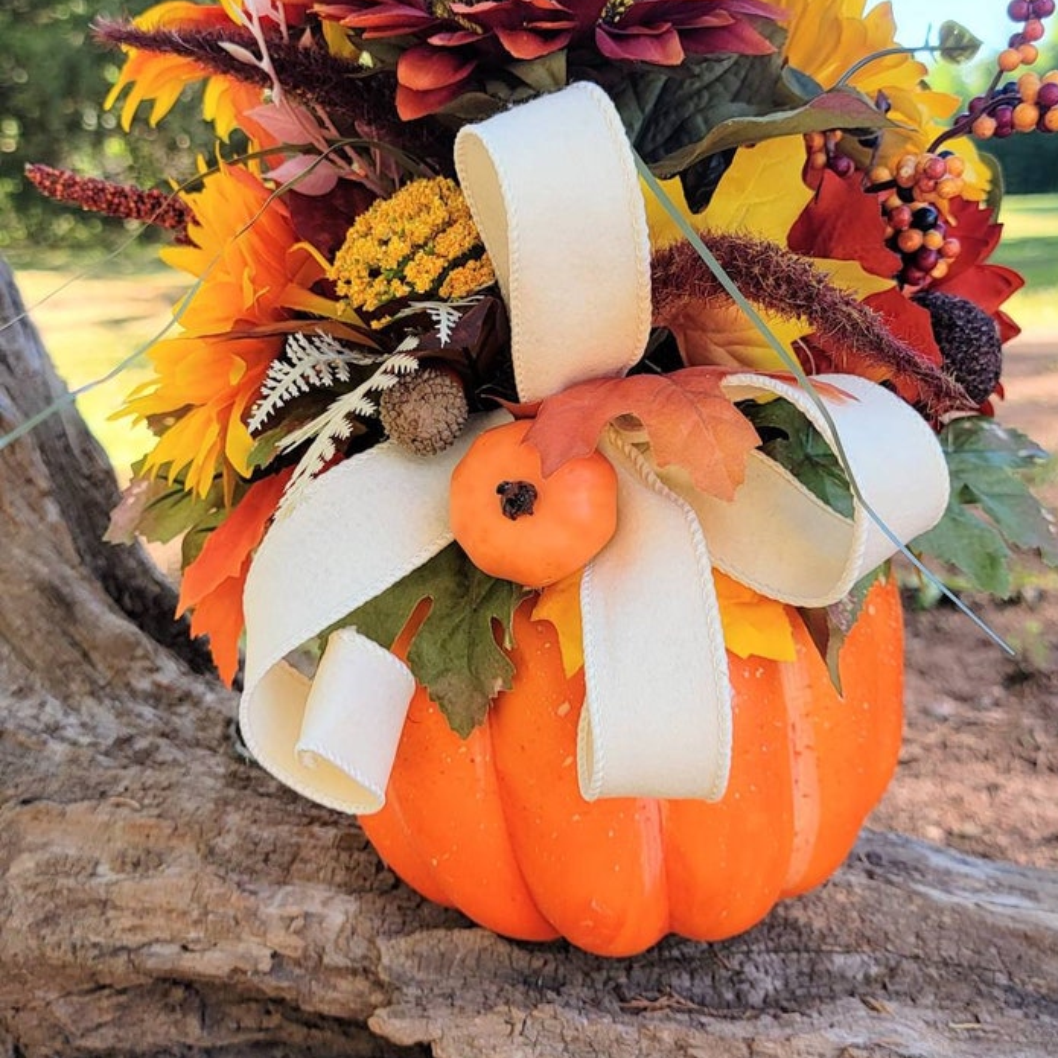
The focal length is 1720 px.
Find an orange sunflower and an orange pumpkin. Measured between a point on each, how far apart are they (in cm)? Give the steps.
Orange sunflower: at (227, 326), depth ~ 65.0 cm
Orange pumpkin: at (646, 848), depth ~ 65.7 cm
Difference in the image plane ~ 25.5 cm
Depth difference = 65.7 - 65.0 = 0.7 cm
Total distance = sqrt(difference in the image plane**2 + depth difference**2) = sqrt(25.5**2 + 0.7**2) = 25.5 cm
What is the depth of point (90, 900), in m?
0.767
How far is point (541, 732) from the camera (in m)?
0.647
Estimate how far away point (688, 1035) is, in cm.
66.4
